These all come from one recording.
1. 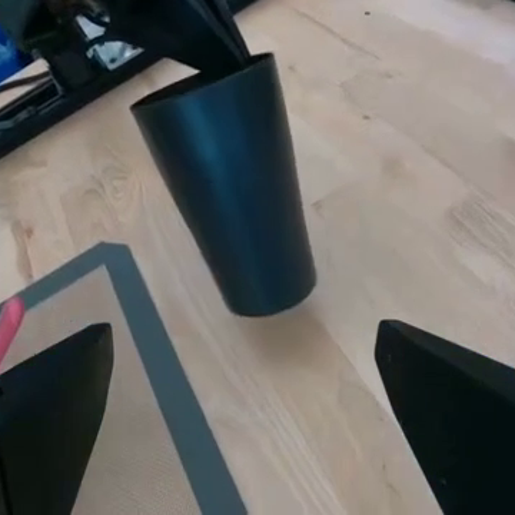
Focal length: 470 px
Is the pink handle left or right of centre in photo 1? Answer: left
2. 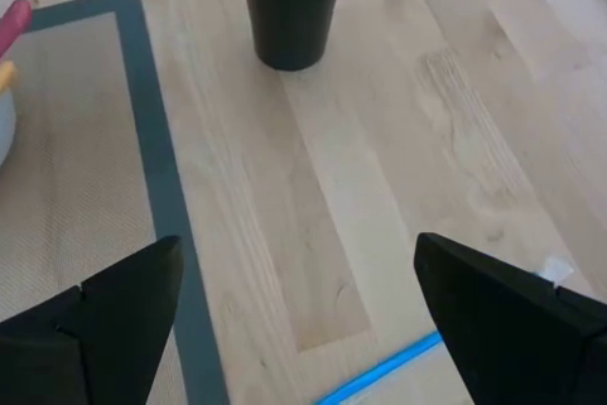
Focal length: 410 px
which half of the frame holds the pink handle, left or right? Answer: left
